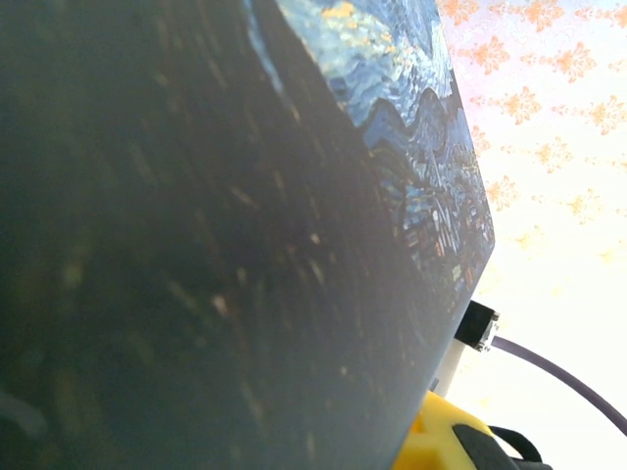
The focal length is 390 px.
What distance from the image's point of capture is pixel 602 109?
58.5cm

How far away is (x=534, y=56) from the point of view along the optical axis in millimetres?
601

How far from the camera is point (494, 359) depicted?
2.126 ft

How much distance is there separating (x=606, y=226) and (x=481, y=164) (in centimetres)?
21.2

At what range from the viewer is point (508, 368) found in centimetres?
64.5

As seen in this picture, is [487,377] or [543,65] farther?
[487,377]

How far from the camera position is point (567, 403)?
2.066 ft

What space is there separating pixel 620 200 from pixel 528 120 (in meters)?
0.184

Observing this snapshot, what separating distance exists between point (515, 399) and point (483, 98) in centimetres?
50.3

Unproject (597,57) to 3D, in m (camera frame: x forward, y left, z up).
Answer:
(0.582, -0.439, 0.272)

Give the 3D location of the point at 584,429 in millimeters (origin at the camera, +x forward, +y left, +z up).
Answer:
(625, -451, -317)

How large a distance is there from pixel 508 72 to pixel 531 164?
0.493 feet

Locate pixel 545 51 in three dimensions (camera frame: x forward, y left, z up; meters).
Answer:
(0.597, -0.370, 0.289)

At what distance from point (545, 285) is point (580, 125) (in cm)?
25.6

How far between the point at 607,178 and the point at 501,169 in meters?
0.154

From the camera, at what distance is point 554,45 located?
59.4 cm

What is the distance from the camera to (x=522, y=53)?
60.5 centimetres

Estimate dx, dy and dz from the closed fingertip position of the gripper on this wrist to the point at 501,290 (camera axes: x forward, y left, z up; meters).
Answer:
(0.544, -0.319, -0.056)

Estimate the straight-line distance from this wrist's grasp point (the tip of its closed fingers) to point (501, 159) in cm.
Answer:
63.5

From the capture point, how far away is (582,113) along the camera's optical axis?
0.592 meters

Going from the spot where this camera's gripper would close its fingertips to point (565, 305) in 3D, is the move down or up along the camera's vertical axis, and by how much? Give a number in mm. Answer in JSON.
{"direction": "down", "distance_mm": 77}

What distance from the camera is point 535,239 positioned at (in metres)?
0.620
